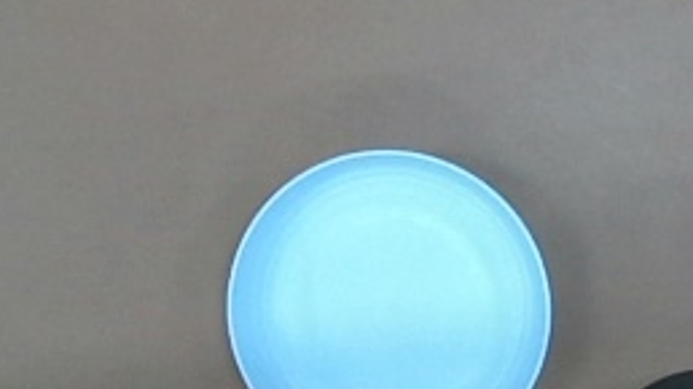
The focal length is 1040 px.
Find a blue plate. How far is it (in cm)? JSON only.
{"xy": [390, 285], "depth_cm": 65.2}
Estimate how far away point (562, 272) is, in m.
0.656
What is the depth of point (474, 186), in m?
0.638
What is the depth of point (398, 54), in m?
0.657
